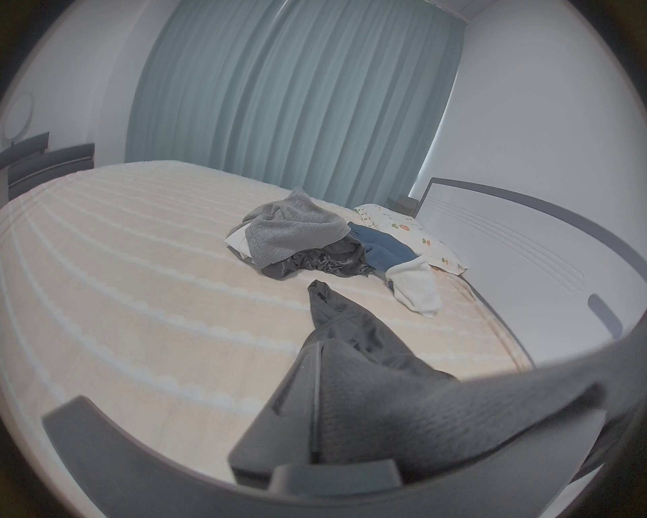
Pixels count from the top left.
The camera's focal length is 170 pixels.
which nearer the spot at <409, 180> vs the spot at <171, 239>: the spot at <171, 239>
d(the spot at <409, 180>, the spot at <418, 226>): 0.67 metres
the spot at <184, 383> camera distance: 0.12 metres
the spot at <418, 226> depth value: 1.00 metres
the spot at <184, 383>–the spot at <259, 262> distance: 0.20 metres
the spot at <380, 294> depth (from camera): 0.38 metres
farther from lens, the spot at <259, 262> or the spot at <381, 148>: the spot at <381, 148>
